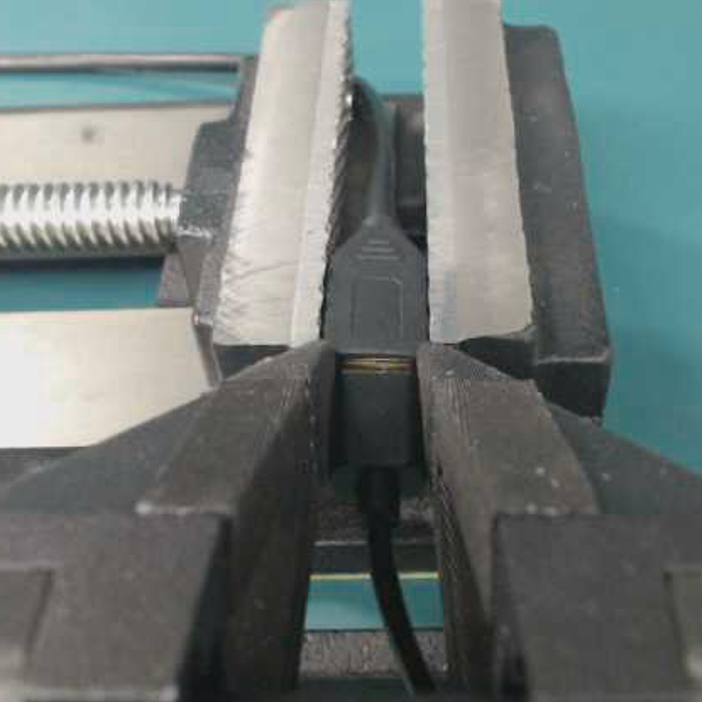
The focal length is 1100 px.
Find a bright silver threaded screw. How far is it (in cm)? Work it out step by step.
Pixel: (60, 220)
Edges: (13, 184), (15, 259)
Span in the image = sqrt((15 - 13)^2 + (259 - 184)^2) = 75 px
Actual span ≈ 1.7 cm
Depth = focal length * actual span / span in the image = 1100 * 1.7 / 75 = 24.9 cm
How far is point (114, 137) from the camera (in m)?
0.29
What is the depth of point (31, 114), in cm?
29.6
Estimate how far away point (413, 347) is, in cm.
18.6
